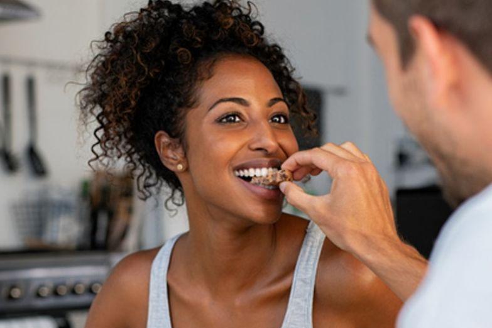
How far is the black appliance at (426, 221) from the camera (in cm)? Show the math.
Opposite edges: (426, 186), (427, 258)
Real span ≈ 17.0 cm
Apparent span = sqrt((427 - 426)^2 + (258 - 186)^2) = 72 px
Focal length ≈ 970 px
Distance = focal length * real span / apparent span = 970 * 17.0 / 72 = 229.0 cm
